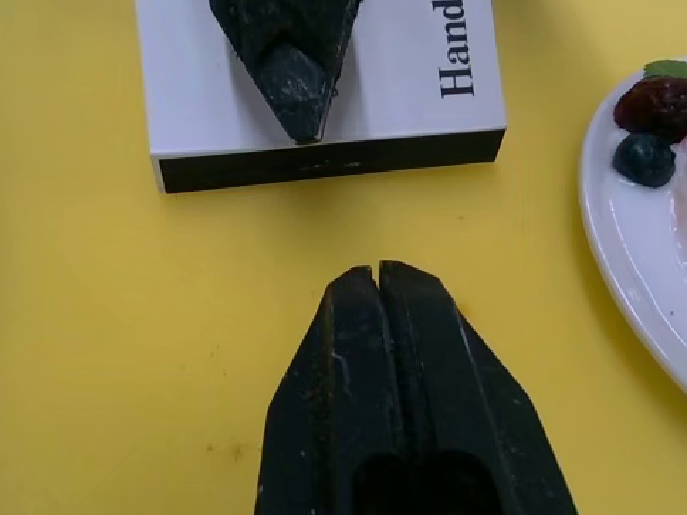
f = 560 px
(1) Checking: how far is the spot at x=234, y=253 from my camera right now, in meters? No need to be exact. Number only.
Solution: 0.13
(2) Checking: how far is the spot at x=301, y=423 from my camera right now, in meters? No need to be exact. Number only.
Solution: 0.07
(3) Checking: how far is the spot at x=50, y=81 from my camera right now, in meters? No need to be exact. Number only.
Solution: 0.15
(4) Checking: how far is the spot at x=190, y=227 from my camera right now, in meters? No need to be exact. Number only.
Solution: 0.13
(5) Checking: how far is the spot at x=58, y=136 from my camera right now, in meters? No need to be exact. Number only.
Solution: 0.14
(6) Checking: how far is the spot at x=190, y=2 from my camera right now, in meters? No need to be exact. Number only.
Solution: 0.12
